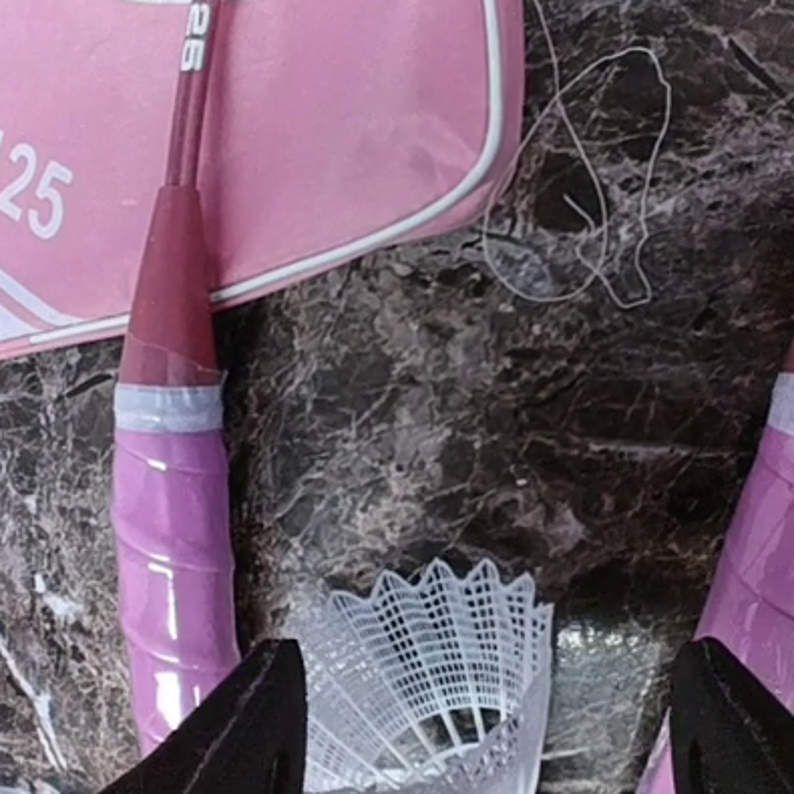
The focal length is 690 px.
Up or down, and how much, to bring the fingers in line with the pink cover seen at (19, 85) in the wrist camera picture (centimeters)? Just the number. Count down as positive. -8.2
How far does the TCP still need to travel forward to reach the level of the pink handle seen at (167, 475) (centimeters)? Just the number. 3.8
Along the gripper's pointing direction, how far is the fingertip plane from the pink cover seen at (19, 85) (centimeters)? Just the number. 10.0
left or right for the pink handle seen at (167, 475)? left
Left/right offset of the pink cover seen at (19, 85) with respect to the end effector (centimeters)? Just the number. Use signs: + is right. -12.7
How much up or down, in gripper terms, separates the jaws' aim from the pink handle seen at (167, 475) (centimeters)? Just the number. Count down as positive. -0.6
